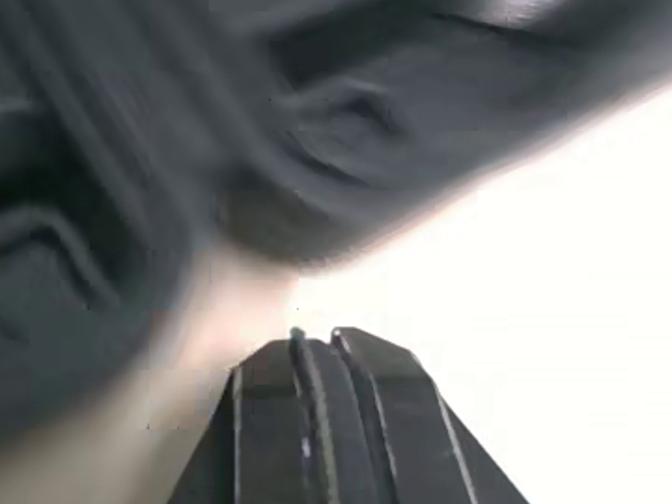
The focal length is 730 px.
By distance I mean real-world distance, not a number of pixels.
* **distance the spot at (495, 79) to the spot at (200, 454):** 81mm
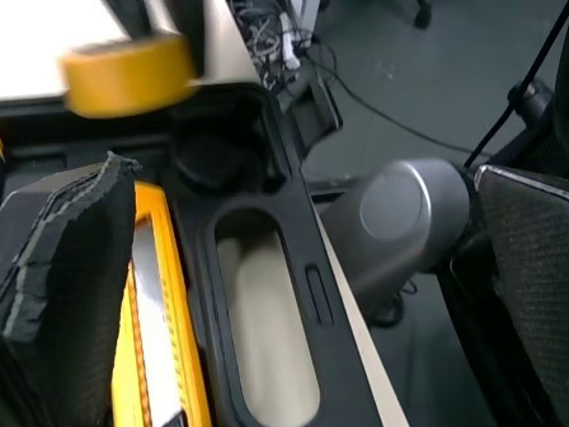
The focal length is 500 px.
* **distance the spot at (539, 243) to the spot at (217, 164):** 169mm
